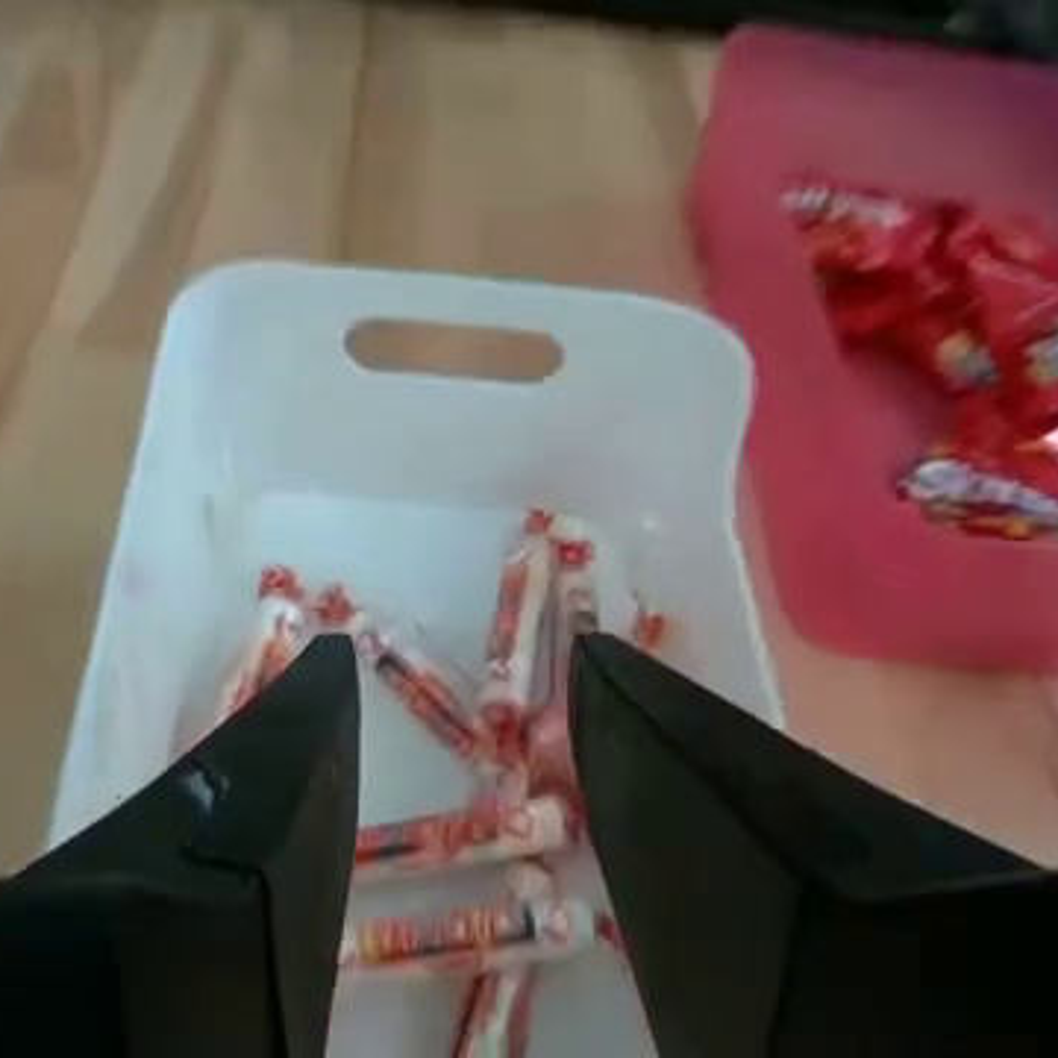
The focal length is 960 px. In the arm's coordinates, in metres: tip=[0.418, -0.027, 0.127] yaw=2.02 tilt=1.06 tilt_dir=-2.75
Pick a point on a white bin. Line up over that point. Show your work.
White bin: pixel (333, 468)
Spot straight below the gripper: (391, 959)
Error right in the image ≈ -0.018 m
Error up in the image ≈ 0.134 m
Image right, in the arm's axes = (cos(yaw), sin(yaw)) = (cos(2.02), sin(2.02)) = (-0.434, 0.901)
Image up, in the arm's axes = (-sin(yaw), cos(yaw)) = (-0.901, -0.434)
Move = error right · image right + error up · image up = -0.018 · (-0.434, 0.901) + 0.134 · (-0.901, -0.434) = (-0.113, -0.074) m
Target = tip + move = (0.418, -0.027) + (-0.113, -0.074) = (0.305, -0.101) m
Distance to move = √((-0.113)² + (-0.074)²) = 0.135 m
Lined up before the move (within 0.02 m)? 0.135 ≥ 0.02, so no
